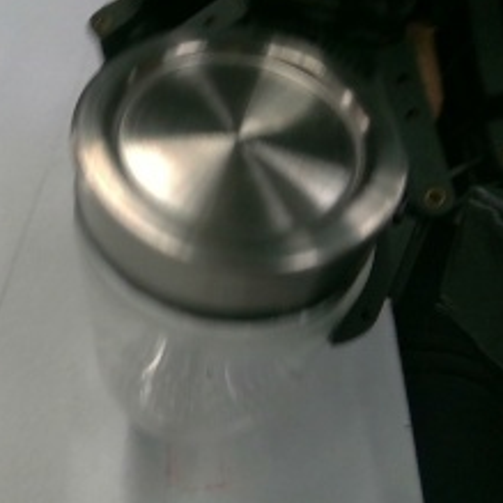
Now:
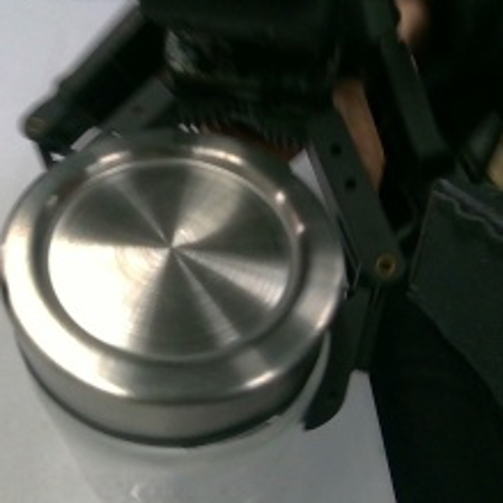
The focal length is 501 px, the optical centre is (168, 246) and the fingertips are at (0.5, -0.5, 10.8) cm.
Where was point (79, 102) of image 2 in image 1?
[148, 5]
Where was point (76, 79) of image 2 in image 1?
out of view
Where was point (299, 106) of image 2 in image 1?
[373, 32]
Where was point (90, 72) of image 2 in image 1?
out of view
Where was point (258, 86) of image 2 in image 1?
[336, 4]
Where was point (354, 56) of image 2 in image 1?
out of view
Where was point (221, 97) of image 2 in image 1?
[294, 16]
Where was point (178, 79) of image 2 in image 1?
out of view
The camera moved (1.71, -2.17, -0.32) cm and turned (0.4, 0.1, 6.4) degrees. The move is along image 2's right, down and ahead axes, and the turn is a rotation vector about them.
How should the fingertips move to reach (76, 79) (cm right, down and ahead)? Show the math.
Same point in image 1: out of view, so can't triangulate
Depth ~ 14.6 cm
Right of the camera = (x - centre x) * depth / focal length = (76 - 168) * 14.6 / 501 = -2.7 cm
Down from the camera = (y - centre y) * depth / focal length = (79 - 246) * 14.6 / 501 = -4.9 cm
From the fingertips = (right, down, depth) - fingertips = (-2.7, -4.9, 14.6) - (0.5, -0.5, 10.8) = (-3.2, -4.4, 3.8) cm
Is that point where the fingertips would close? no
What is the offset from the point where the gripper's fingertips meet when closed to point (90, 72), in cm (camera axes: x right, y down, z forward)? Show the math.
Same point in image 1: out of view, so can't triangulate
Depth ~ 14.5 cm
Right of the camera = (x - centre x) * depth / focal length = (90 - 168) * 14.5 / 501 = -2.3 cm
Down from the camera = (y - centre y) * depth / focal length = (72 - 246) * 14.5 / 501 = -5.0 cm
From the fingertips = (right, down, depth) - fingertips = (-2.3, -5.0, 14.5) - (0.5, -0.5, 10.8) = (-2.8, -4.5, 3.7) cm
Is that point where the fingertips would close? no
